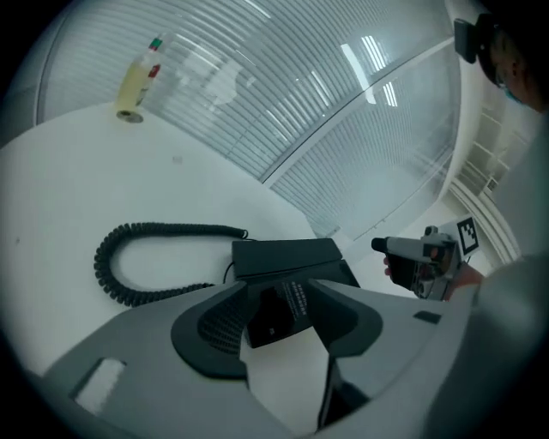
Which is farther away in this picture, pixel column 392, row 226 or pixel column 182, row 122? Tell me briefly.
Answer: Probably pixel column 392, row 226.
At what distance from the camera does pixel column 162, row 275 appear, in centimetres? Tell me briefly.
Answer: Around 10.3 cm.
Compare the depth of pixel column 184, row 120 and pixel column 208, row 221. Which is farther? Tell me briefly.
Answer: I'd go with pixel column 184, row 120.
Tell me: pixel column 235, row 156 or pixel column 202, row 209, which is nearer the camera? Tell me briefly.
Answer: I'd say pixel column 202, row 209.
